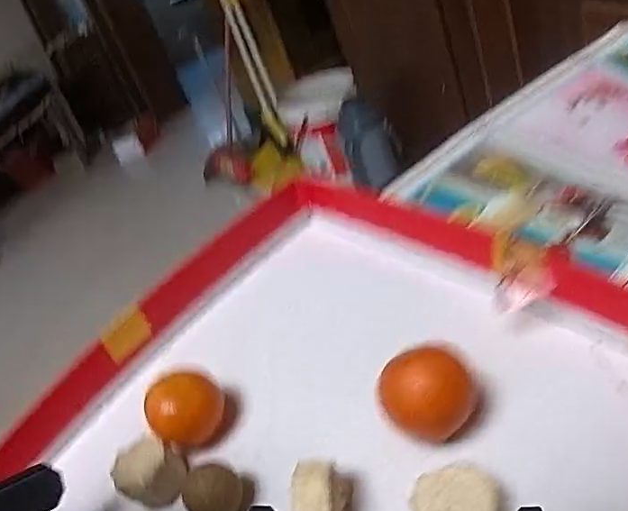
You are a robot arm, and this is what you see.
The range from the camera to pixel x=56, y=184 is 338.5 cm.
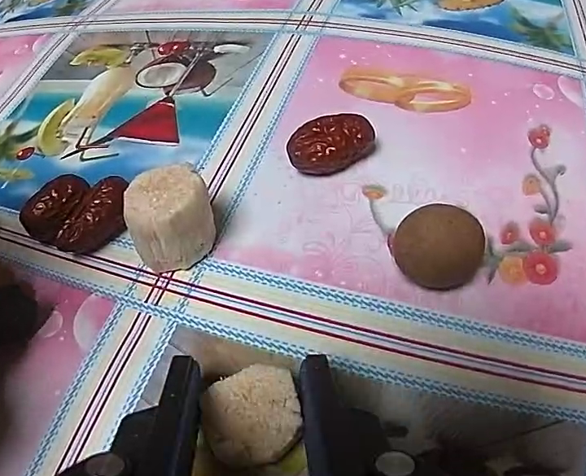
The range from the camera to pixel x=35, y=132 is 20.3 cm.
